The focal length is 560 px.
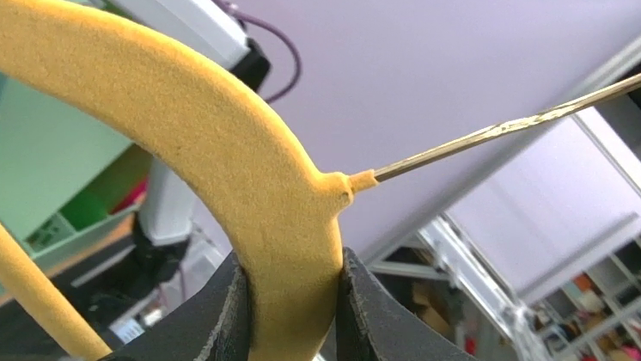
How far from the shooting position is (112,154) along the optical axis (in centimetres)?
63.9

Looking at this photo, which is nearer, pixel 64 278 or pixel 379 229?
pixel 64 278

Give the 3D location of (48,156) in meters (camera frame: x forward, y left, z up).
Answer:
(0.630, 0.315, 0.027)

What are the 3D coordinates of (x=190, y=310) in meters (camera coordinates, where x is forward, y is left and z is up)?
(0.098, 0.023, -0.023)

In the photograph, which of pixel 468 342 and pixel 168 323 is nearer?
pixel 168 323

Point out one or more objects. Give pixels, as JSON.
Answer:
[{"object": "hanger", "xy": [128, 77]}]

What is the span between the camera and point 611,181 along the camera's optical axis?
3800mm

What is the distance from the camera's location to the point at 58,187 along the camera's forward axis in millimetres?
634

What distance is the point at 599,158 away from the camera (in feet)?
12.415

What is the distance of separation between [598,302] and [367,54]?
5.137 metres

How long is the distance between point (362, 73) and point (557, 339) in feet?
16.283

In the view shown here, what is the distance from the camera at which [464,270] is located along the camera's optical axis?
9.963ft

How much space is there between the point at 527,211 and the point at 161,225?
363.4 cm

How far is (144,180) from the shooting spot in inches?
30.74

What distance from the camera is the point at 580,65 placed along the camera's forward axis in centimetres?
93.1

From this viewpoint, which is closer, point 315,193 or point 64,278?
point 315,193

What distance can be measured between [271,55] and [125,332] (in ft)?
1.766

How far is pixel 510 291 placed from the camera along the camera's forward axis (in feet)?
13.295
